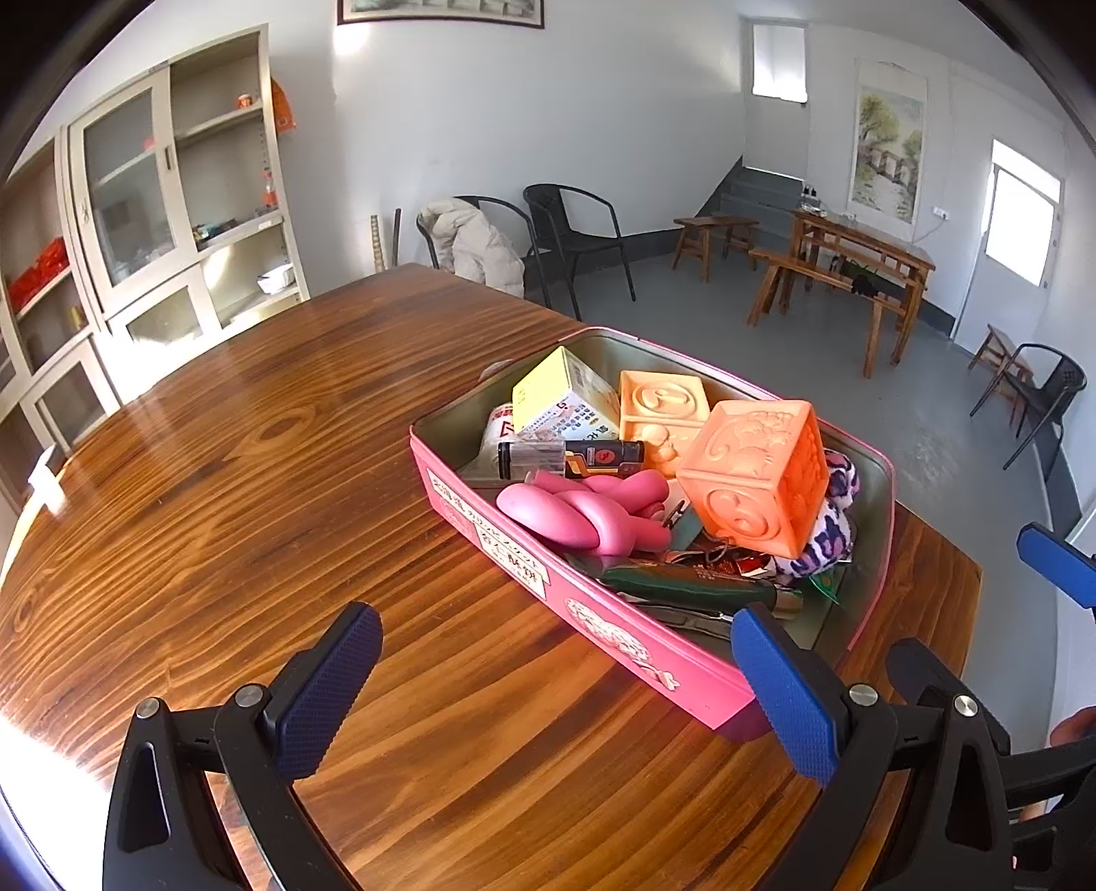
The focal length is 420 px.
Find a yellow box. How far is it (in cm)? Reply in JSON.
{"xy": [562, 397], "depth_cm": 22.3}
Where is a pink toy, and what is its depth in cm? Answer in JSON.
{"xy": [583, 511], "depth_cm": 17.2}
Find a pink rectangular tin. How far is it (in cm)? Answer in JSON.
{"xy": [603, 624], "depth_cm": 16.9}
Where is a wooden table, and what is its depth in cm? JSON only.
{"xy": [240, 480], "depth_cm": 29.1}
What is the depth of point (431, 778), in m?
0.147
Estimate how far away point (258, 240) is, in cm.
123.6
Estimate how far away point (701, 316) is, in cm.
223.7
